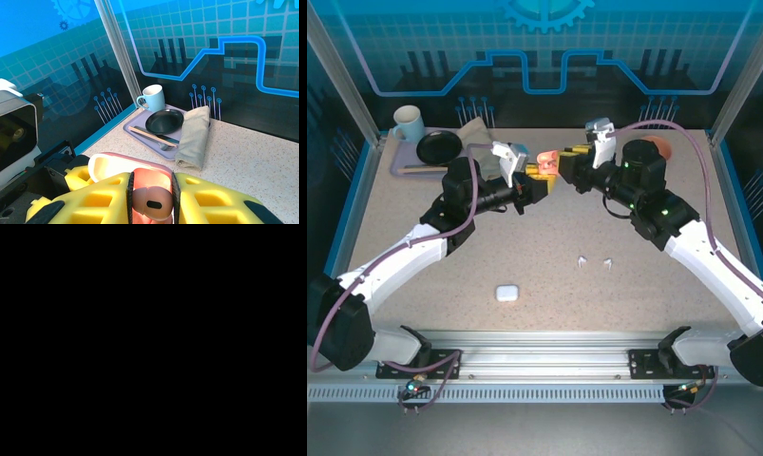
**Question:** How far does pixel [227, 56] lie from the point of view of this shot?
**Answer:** 51.0cm

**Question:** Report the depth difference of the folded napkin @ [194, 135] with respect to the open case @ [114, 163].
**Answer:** 47.6cm

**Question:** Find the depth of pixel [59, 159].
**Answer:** 14.8cm

